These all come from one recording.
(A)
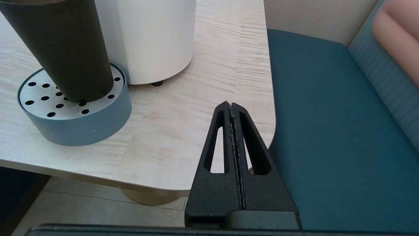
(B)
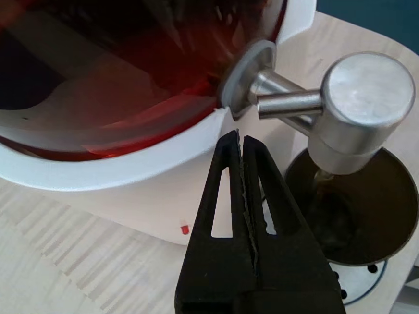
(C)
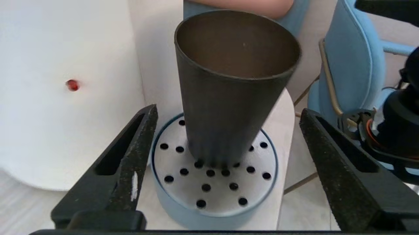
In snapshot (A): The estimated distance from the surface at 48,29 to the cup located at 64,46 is 17 millimetres.
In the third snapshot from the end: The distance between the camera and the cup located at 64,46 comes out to 186 millimetres.
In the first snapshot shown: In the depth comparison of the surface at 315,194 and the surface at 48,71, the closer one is the surface at 48,71.
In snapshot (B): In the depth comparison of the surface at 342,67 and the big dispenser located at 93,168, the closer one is the surface at 342,67.
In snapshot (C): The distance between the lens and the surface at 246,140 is 161 millimetres.
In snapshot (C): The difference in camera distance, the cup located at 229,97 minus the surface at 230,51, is -49 millimetres.
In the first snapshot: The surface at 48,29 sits 171 millimetres from the camera.
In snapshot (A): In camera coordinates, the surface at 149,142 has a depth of 261 millimetres.
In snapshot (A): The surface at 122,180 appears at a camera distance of 227 millimetres.
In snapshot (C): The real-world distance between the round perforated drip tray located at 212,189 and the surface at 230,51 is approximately 116 millimetres.
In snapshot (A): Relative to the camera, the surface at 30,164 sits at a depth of 232 millimetres.
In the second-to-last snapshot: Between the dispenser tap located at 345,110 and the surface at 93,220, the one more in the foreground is the dispenser tap located at 345,110.
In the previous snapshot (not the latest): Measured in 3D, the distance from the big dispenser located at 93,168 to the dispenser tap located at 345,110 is 97 millimetres.
